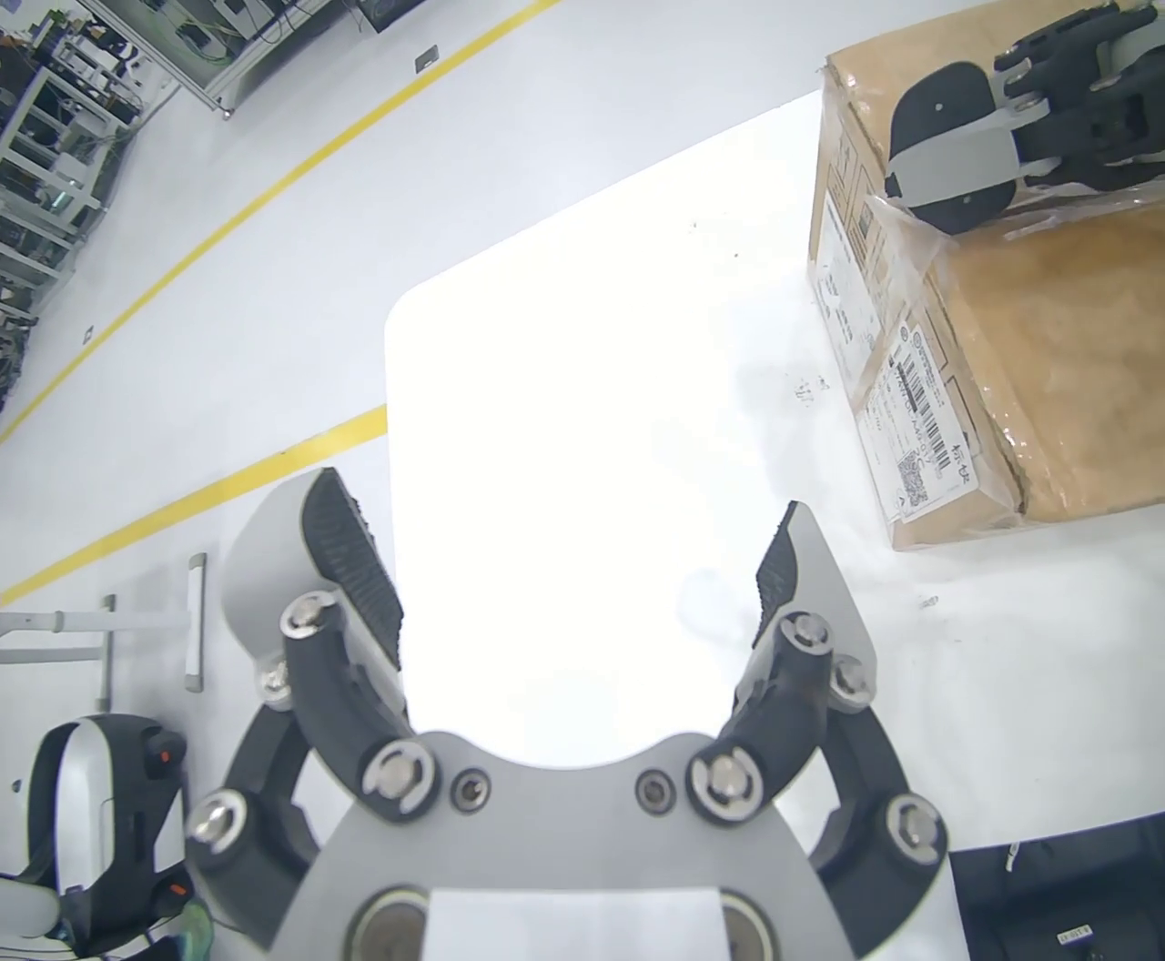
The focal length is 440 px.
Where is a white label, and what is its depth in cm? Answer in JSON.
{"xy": [907, 421], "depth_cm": 21.2}
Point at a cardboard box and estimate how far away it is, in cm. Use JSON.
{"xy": [1005, 369], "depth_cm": 14.7}
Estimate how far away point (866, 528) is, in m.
0.30
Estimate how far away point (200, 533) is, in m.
1.56
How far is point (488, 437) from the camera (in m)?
0.44
